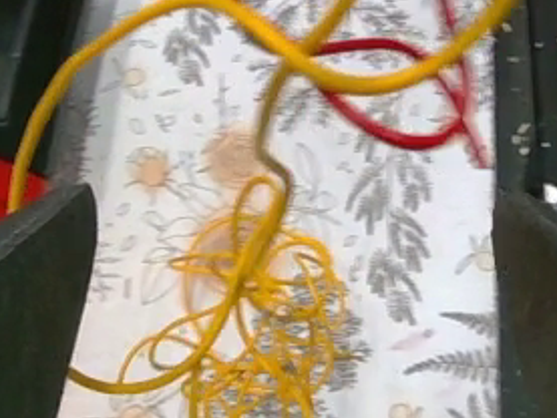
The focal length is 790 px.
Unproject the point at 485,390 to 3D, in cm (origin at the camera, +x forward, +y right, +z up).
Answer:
(31.9, 8.2, -7.1)

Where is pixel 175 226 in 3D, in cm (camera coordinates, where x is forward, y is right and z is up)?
(34.1, -4.3, -0.7)

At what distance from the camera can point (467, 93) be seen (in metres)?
0.36

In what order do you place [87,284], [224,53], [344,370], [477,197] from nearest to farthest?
[87,284] → [344,370] → [477,197] → [224,53]

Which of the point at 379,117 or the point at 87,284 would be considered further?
the point at 379,117

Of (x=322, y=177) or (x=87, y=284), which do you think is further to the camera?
(x=322, y=177)

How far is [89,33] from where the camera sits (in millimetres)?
371

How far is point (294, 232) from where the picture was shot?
340 millimetres

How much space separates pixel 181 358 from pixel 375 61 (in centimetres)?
16.0

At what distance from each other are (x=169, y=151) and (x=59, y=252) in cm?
22.6

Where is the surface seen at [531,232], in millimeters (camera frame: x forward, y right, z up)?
(124, 40, -4)

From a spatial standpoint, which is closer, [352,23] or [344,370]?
[344,370]

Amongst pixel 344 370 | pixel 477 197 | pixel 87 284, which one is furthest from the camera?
pixel 477 197

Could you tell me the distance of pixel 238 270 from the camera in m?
0.33

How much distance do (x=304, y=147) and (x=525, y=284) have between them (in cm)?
23.2

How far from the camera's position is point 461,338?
32.6cm

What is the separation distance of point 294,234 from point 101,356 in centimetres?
9.2

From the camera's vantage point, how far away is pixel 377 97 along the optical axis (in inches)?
14.26

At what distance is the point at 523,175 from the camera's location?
355 mm

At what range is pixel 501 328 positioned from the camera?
1.077ft

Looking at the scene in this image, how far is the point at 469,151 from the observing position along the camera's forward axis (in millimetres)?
354

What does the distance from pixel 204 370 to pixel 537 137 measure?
0.598 ft

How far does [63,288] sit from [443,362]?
222 millimetres
